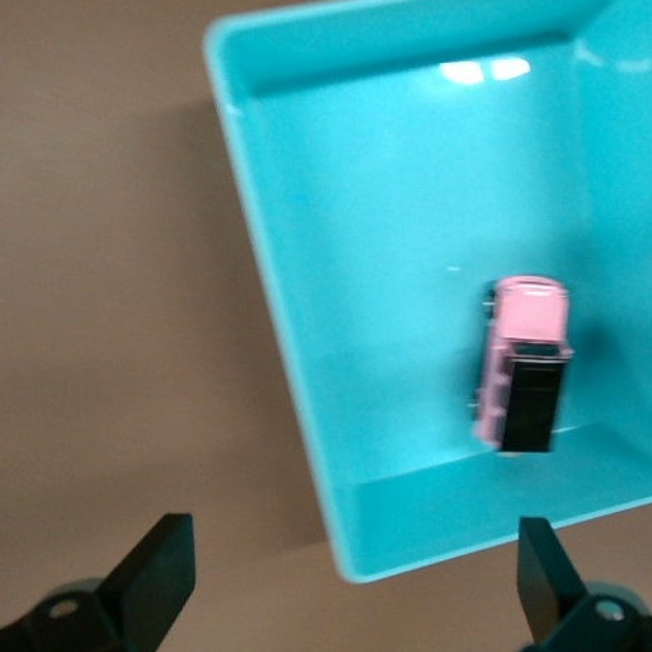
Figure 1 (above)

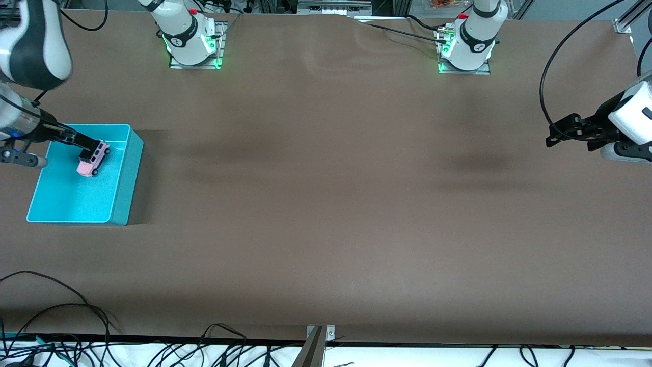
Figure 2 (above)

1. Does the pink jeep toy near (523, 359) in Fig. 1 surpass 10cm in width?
Nope
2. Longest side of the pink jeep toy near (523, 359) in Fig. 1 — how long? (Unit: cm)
12.8
